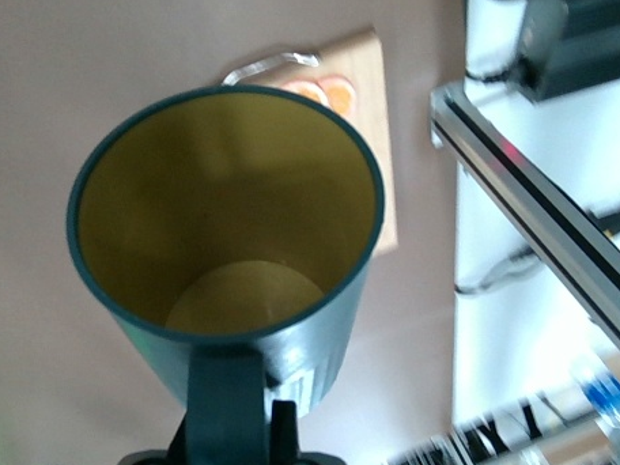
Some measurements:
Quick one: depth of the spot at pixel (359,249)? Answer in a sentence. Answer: From the viewpoint of this photo, the spot at pixel (359,249) is 161 millimetres away.
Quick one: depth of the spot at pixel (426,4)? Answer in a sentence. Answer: From the viewpoint of this photo, the spot at pixel (426,4) is 537 millimetres away.
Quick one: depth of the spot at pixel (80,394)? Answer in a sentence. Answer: From the viewpoint of this photo, the spot at pixel (80,394) is 793 millimetres away.
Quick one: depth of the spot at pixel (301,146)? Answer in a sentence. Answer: From the viewpoint of this photo, the spot at pixel (301,146) is 160 millimetres away.
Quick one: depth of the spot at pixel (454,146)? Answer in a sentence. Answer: From the viewpoint of this photo, the spot at pixel (454,146) is 607 millimetres away.
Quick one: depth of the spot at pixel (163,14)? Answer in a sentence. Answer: From the viewpoint of this photo, the spot at pixel (163,14) is 449 millimetres away.
